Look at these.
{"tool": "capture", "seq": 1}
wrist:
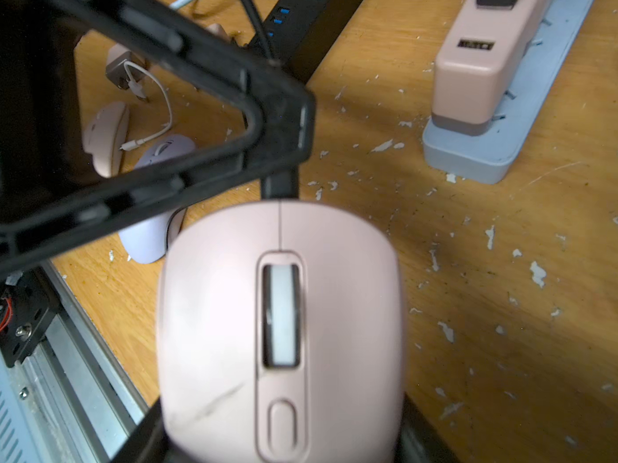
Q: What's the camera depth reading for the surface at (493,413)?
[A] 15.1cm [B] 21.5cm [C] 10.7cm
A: A
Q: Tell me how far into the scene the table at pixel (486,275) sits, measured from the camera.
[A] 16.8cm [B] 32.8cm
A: A
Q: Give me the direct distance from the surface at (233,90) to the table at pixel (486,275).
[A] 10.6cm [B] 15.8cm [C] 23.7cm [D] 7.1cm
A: B
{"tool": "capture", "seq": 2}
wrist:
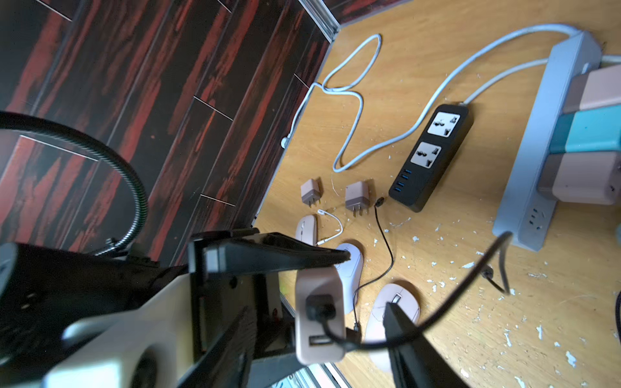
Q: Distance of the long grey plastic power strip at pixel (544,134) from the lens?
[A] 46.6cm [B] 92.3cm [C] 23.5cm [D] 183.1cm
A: C
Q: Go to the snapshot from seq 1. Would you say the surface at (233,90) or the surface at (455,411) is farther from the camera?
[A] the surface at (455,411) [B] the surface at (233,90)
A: A
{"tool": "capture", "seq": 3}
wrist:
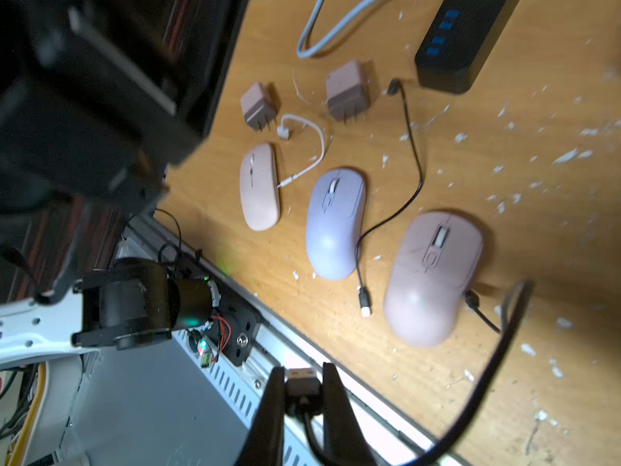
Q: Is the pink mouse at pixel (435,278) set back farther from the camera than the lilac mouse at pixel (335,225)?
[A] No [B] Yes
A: A
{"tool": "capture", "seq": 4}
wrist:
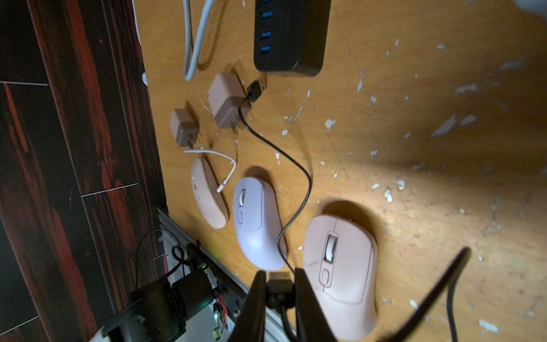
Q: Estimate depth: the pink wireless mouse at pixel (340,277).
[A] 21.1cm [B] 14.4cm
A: B
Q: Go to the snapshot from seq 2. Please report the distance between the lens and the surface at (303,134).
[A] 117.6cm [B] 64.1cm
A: B
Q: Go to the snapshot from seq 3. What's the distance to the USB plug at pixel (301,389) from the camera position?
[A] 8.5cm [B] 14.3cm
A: A
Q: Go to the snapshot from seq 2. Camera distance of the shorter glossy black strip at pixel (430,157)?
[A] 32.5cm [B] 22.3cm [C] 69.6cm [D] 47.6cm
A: A
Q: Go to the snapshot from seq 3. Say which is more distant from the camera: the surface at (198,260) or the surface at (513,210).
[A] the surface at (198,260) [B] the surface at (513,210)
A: A
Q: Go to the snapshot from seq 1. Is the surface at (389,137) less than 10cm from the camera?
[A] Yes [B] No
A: B
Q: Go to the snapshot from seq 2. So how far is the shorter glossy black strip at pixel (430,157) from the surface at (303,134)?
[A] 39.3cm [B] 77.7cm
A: A
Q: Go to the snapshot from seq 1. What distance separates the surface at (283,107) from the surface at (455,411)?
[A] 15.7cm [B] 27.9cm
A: A
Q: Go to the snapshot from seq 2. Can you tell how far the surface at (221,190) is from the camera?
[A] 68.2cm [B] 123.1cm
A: A
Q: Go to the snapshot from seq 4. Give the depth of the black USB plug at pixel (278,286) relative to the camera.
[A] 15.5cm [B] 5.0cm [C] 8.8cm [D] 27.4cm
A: C
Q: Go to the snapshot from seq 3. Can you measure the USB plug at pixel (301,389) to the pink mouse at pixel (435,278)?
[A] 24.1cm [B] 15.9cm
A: B
